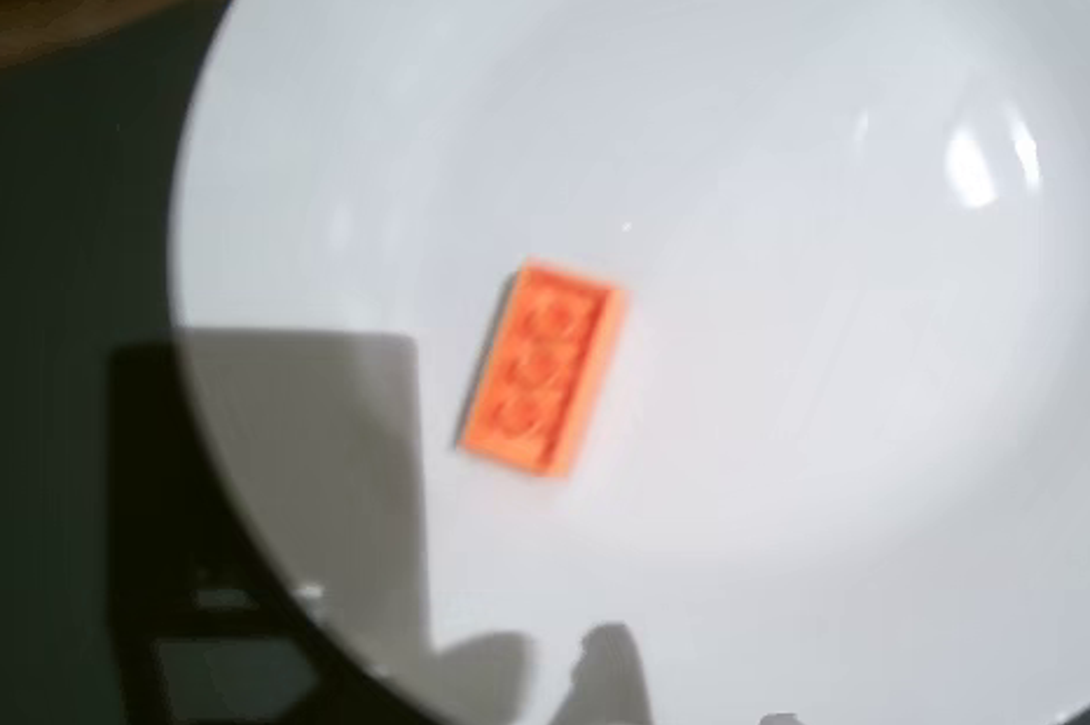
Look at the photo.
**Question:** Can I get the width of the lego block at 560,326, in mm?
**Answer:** 18 millimetres.

